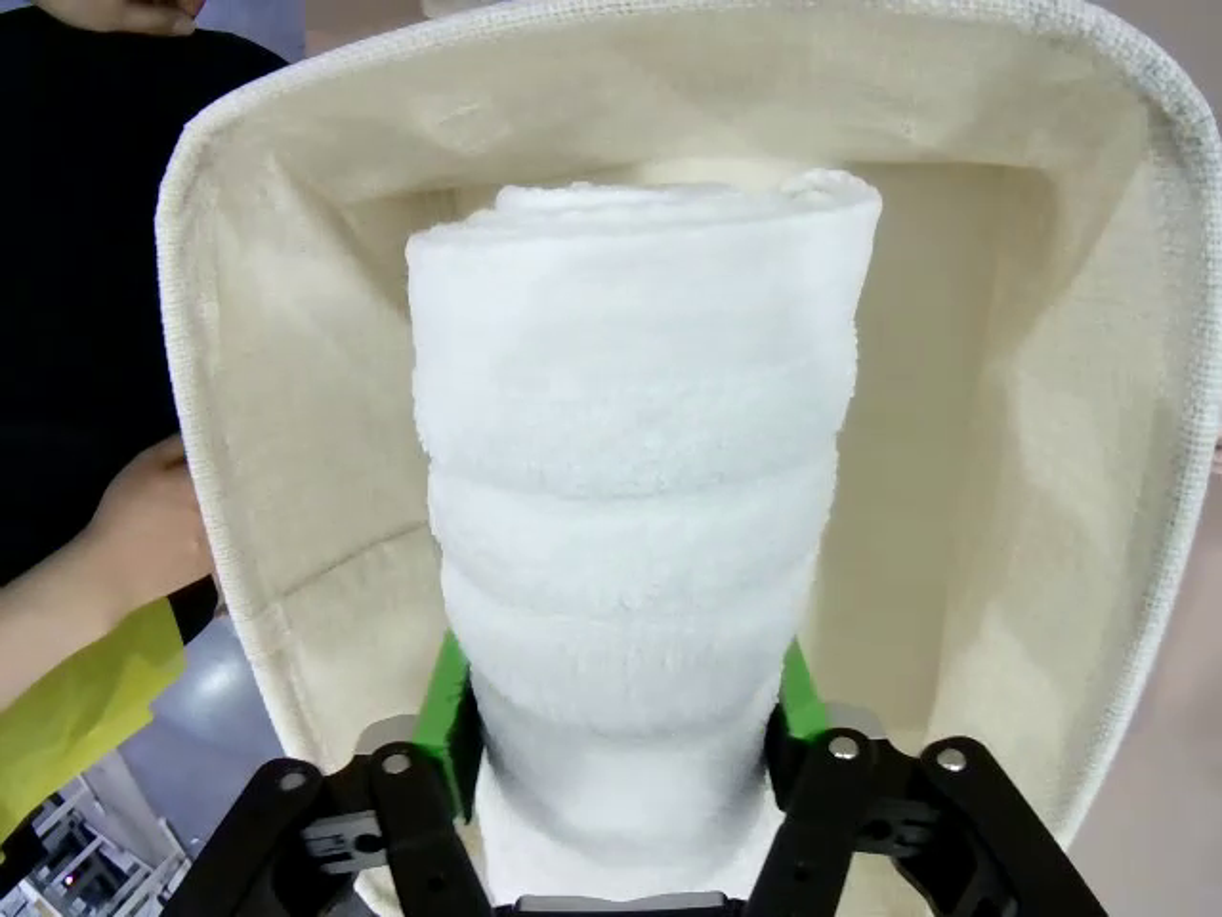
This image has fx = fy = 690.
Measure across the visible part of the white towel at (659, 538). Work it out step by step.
Actual size ≈ 5.7 cm
Opposite edges: (443, 551), (822, 530)
Apparent size = sqrt((822 - 443)^2 + (551 - 530)^2) = 380 px
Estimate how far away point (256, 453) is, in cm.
16.6
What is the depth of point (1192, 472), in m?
0.09
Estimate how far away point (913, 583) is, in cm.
24.2
